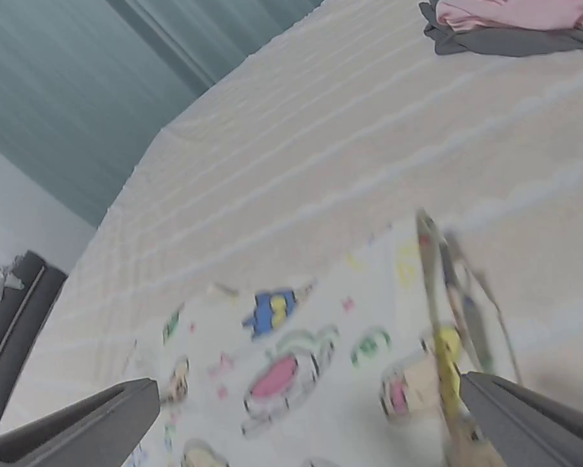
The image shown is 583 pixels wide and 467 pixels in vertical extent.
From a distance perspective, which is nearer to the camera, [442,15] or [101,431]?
[101,431]

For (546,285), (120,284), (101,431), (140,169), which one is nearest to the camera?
(101,431)

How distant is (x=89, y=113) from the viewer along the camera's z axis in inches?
65.29

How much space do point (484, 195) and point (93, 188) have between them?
2.42 metres

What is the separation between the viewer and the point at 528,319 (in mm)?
137

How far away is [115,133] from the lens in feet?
5.75

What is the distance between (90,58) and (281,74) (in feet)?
4.46

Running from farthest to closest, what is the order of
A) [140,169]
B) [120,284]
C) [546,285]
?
[140,169] > [120,284] > [546,285]

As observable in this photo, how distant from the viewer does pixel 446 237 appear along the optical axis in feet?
0.64

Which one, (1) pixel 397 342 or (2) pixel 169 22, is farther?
(2) pixel 169 22

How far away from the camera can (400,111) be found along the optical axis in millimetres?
306

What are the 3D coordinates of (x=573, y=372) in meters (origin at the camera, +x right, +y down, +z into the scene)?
(0.121, 0.061, 0.110)

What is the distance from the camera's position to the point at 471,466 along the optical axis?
11.0 cm

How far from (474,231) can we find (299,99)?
0.40 meters

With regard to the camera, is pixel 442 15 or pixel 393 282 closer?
pixel 393 282

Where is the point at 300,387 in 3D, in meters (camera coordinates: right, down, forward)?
(0.004, 0.078, 0.162)

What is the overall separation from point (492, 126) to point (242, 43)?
4.748 feet

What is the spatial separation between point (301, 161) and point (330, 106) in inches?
3.93

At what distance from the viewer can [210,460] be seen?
15.3 cm

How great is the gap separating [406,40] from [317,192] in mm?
273

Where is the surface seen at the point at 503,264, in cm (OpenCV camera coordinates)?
(11.4, 1.8, 16.0)

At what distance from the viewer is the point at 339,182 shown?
0.30 meters

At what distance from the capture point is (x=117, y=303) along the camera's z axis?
496 mm
